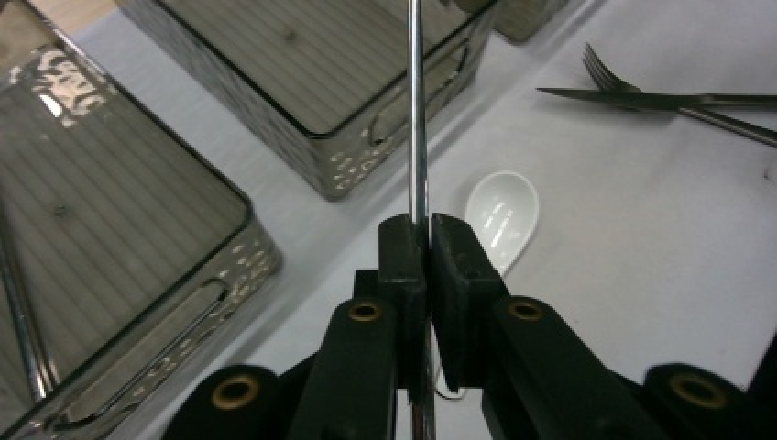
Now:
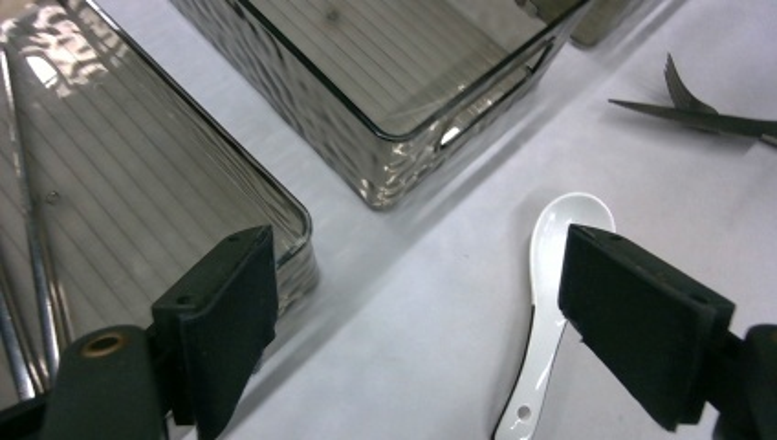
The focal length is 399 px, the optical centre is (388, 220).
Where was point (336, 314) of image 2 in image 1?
[299, 291]
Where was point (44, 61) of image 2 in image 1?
[50, 98]
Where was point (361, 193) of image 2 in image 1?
[316, 187]
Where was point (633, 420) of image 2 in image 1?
hidden
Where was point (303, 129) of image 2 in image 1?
[264, 136]
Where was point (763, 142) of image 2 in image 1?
[683, 114]
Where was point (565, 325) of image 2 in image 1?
hidden
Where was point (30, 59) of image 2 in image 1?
[37, 97]
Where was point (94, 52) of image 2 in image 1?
[90, 86]
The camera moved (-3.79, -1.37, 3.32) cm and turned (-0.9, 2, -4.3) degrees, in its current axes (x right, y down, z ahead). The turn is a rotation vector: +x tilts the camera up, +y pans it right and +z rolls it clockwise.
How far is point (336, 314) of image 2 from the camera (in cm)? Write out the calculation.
Same point in image 1: (299, 291)
Lens distortion: small
With the camera's turn undone = (299, 291) rotated by (0.9, -2, 4.3) degrees = (280, 278)
Shift in x = 280 - 336 = -56 px
Pixels from centre = 280 - 388 = -108 px
Depth = (focal length * move right - pixels from centre * move ahead) / shift = (399 * (-3.79) - (-108) * 3.32) / (-56) = (-1512.21 - (-358.56)) / (-56) = -1153.65 / (-56) = 20.6 cm
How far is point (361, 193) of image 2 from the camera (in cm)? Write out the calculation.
Same point in image 1: (316, 187)
Lens distortion: small
With the camera's turn undone = (316, 187) rotated by (0.9, -2, 4.3) degrees = (304, 175)
Shift in x = 304 - 361 = -57 px
Pixels from centre = 304 - 388 = -84 px
Depth = (focal length * move right - pixels from centre * move ahead) / shift = (399 * (-3.79) - (-84) * 3.32) / (-57) = (-1512.21 - (-278.88)) / (-57) = -1233.33 / (-57) = 21.6 cm
